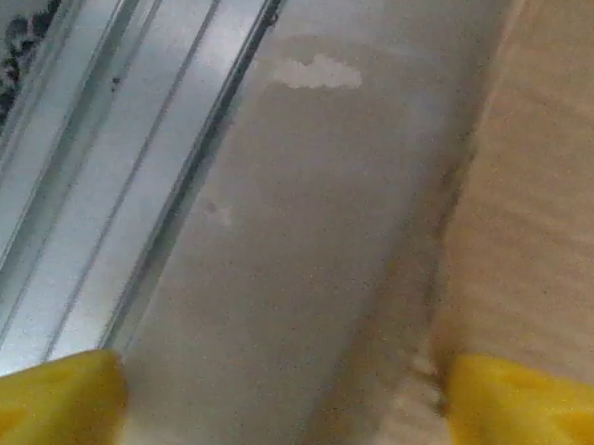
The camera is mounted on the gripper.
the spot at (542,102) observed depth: 3.6in.
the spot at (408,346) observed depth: 3.8in.
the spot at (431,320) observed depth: 3.8in.
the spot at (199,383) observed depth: 3.9in.
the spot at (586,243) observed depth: 3.7in.
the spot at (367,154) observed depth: 3.7in.
